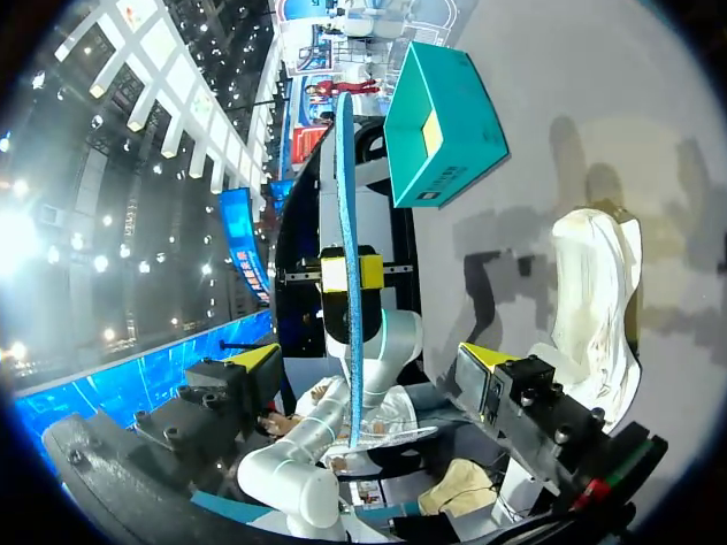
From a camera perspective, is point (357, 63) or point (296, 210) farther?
point (357, 63)

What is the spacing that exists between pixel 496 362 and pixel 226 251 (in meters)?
7.480

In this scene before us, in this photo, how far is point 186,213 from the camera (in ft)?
16.289

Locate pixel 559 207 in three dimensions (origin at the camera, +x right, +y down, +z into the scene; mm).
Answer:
(281, -90, 258)

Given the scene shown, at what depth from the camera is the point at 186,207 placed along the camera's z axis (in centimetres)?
492.7

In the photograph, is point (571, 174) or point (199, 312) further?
point (199, 312)

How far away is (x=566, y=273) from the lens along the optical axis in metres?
0.185

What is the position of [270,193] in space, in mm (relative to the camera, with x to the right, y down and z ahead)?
(-2640, -2208, 6333)

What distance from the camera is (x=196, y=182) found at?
16.799 ft

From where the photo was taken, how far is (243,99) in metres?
5.550

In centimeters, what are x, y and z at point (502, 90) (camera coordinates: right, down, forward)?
(25.7, -33.6, 30.4)

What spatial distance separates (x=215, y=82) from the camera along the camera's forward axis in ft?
14.862

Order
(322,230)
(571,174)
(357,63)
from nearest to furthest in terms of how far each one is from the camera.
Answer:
(571,174)
(322,230)
(357,63)

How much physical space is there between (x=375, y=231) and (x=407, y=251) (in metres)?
0.432

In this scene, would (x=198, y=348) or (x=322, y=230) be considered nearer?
(x=322, y=230)

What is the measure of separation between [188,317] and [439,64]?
6.744m

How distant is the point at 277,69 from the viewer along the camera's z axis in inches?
219.64

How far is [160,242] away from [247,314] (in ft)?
11.330

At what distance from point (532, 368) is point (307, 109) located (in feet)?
23.982

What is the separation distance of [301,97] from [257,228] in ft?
13.251

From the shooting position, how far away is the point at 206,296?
567.0 centimetres

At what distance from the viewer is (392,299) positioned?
2719 millimetres

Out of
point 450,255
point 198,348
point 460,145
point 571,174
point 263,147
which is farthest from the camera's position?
point 263,147
